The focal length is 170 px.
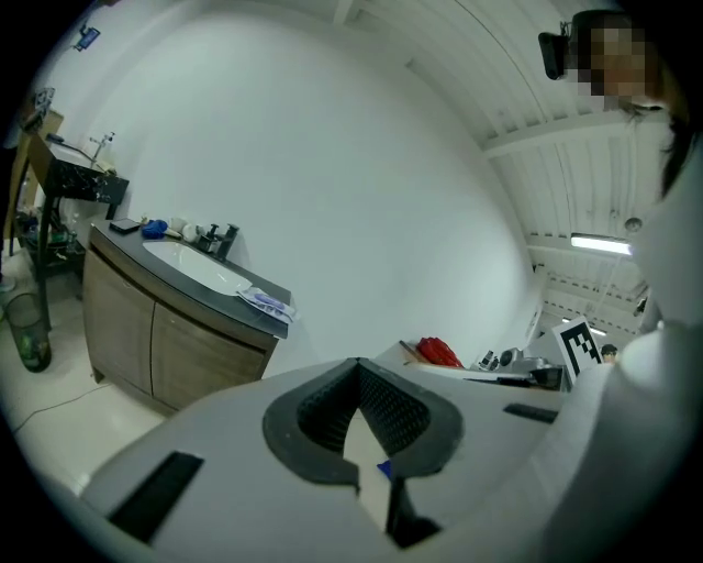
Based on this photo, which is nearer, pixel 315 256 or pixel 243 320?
pixel 243 320

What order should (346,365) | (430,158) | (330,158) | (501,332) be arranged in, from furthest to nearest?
1. (501,332)
2. (430,158)
3. (330,158)
4. (346,365)

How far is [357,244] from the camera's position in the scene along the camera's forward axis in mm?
987

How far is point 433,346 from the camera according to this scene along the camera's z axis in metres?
1.325

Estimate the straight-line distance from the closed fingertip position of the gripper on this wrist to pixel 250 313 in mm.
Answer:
472

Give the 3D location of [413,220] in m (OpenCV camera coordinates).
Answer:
(0.417, -0.420, 1.093)

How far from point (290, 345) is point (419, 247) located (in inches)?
43.58

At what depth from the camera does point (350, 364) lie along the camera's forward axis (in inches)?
3.85

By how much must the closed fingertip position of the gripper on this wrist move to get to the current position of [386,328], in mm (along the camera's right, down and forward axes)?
(229, 306, 1085)

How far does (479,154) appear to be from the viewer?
124.3 cm

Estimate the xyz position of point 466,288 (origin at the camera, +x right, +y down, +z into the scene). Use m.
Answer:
(1.120, 0.086, 1.474)

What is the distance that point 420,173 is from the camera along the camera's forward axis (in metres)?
1.040

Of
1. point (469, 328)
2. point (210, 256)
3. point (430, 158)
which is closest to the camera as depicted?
point (210, 256)

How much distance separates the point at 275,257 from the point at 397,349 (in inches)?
44.05

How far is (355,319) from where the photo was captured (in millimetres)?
1087

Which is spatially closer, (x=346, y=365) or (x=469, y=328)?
(x=346, y=365)

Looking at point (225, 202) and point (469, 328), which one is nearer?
point (225, 202)

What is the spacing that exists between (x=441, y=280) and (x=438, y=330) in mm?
497

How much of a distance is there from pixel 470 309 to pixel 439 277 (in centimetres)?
71.7

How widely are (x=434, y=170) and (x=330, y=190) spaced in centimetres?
86.2

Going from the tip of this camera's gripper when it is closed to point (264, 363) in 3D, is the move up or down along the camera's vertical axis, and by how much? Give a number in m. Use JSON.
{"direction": "down", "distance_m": 0.204}

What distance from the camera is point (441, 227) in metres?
1.198

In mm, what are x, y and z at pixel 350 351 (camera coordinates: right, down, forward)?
(-24, 512, 1133)

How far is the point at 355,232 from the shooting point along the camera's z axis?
967mm

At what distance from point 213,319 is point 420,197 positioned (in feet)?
4.323

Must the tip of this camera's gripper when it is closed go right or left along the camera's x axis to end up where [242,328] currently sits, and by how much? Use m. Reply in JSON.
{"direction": "left", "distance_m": 0.317}

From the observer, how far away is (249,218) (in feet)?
2.460
